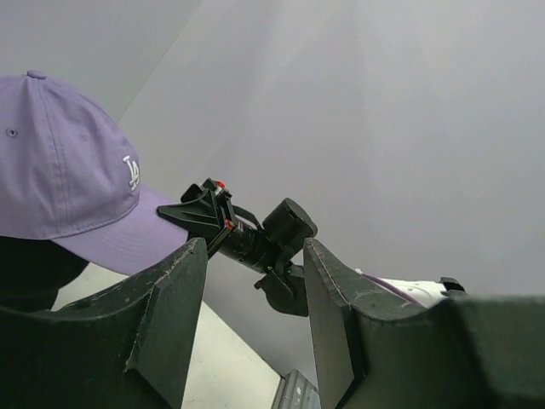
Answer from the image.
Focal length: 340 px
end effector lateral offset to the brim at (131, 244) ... 13.6 cm to the left
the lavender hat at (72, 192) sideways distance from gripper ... 17.4 cm to the left
